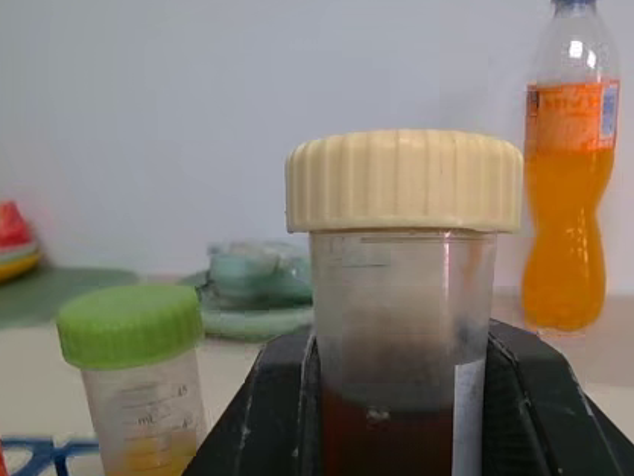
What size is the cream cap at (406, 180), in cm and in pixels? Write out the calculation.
Actual size ≈ 3.1 cm
Edge pixels: (286, 180), (520, 180)
Size in the image = 520 − 286 = 234 px
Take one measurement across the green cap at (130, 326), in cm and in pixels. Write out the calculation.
Actual size ≈ 3.4 cm
Edge pixels: (60, 334), (199, 319)
Size in the image = √((199 − 60)² + (334 − 319)²) = 140 px
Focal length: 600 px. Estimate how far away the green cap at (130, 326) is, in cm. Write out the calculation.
Depth = focal length × actual size / size in the image = 600 × 3.4 / 140 = 14.6 cm
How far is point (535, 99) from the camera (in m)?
0.419
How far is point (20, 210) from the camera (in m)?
0.749
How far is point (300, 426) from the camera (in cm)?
7.0
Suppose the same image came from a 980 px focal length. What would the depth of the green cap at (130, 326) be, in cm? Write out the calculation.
Depth = focal length × actual size / size in the image = 980 × 3.4 / 140 = 23.8 cm
